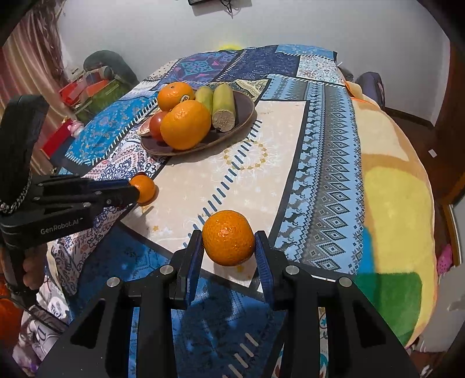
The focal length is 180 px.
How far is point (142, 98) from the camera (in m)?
0.41
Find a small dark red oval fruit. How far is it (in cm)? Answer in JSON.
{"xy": [155, 120], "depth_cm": 23.5}
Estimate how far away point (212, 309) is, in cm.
12.0
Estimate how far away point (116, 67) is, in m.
1.04
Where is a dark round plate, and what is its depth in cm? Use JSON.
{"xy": [244, 105], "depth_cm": 25.8}
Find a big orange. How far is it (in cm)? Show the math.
Pixel: (226, 233)
Opposite edges: (221, 210), (235, 265)
Span in pixels = √((235 − 221)² + (265 − 210)²) = 57 px
Actual span ≈ 3.5 cm
Distance = focal length × actual span ÷ span in pixels = 180 × 3.5 ÷ 57 = 11.1 cm
